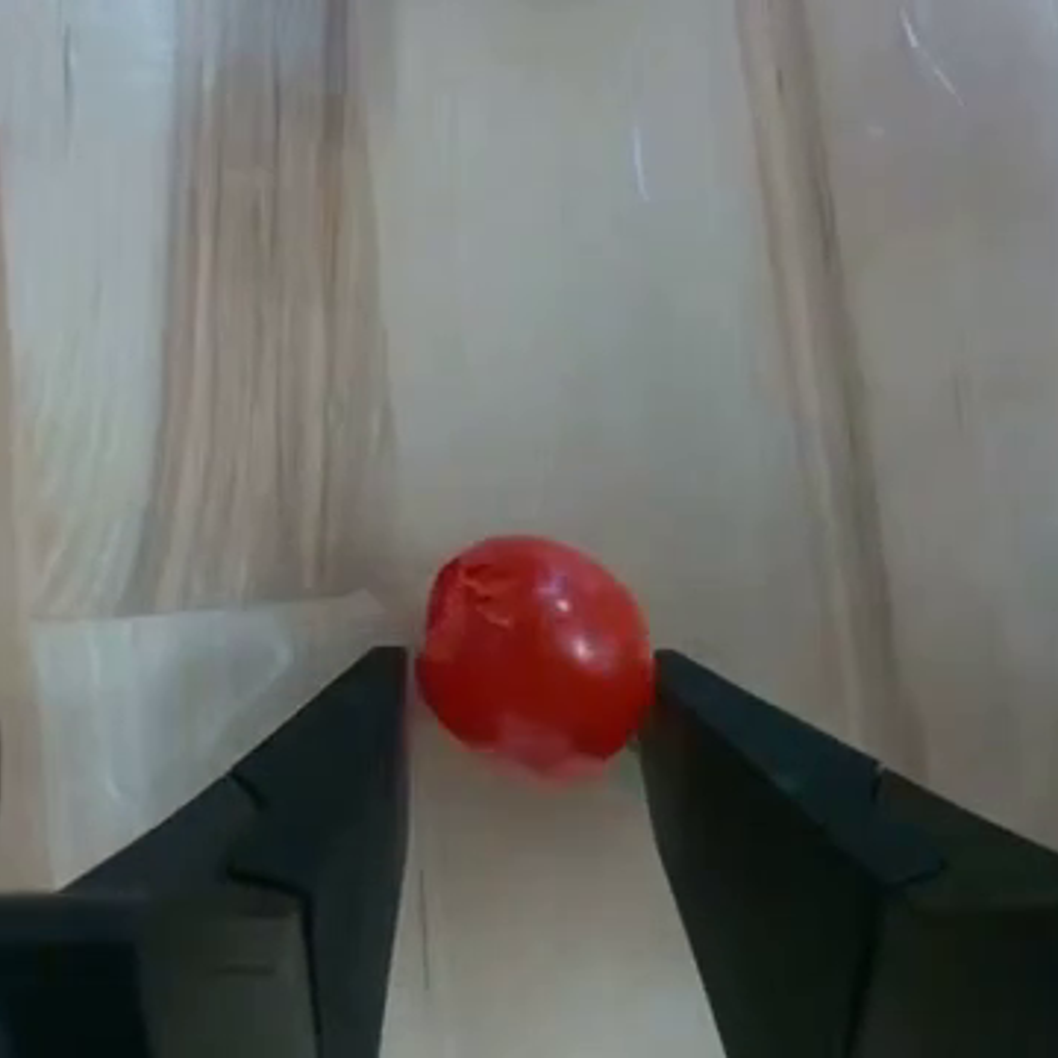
Prompt: Give me the width of the red tomato, please. Measure in cm.
Response: about 2.4 centimetres

Prompt: What's the depth of the red tomato in this frame? Measure in cm.
Response: about 9.2 centimetres

